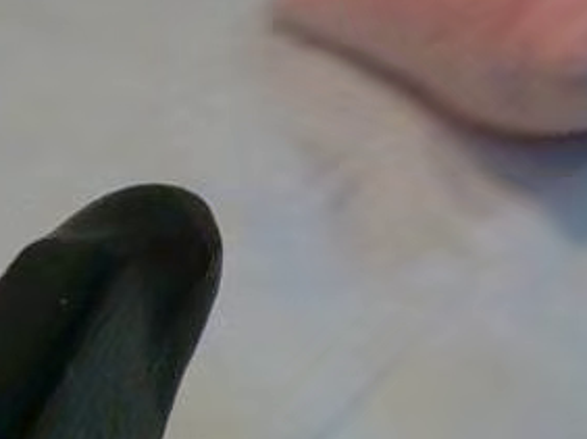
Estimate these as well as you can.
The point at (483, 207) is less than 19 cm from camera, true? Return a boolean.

False

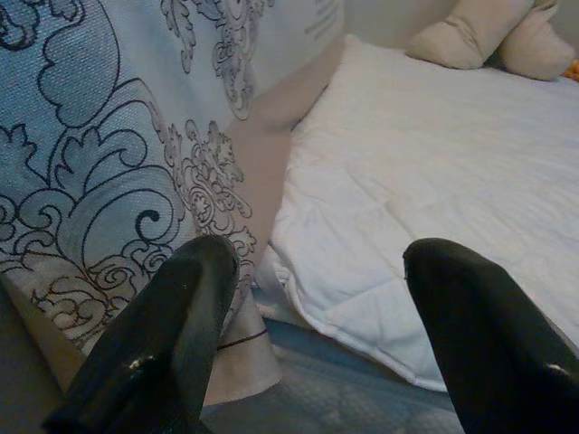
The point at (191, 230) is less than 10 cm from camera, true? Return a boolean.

False

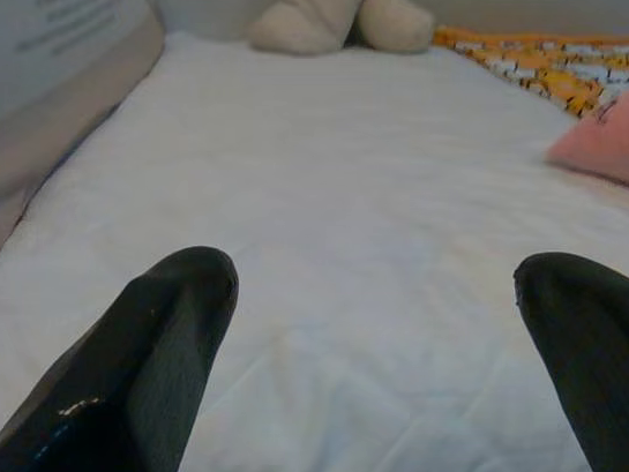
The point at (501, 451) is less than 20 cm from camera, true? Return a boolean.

False

